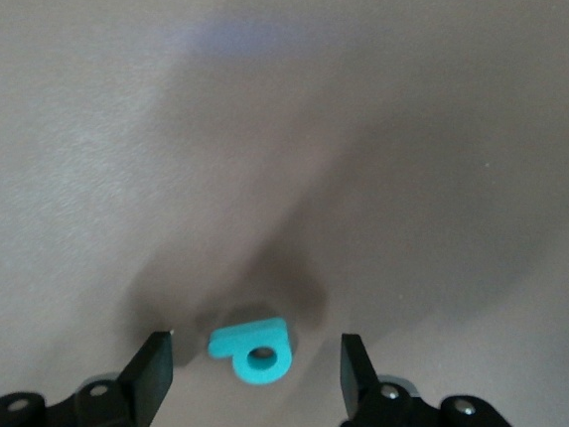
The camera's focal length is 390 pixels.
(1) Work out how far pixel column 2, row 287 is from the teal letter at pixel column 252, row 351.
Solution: 0.099 metres
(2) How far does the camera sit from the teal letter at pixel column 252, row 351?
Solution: 0.156 metres
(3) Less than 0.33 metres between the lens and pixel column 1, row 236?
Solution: yes
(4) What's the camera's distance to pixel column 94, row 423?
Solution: 0.097 metres
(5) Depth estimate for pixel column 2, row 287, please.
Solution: 0.145 metres
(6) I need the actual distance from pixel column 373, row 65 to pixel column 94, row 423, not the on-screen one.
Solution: 0.142 metres
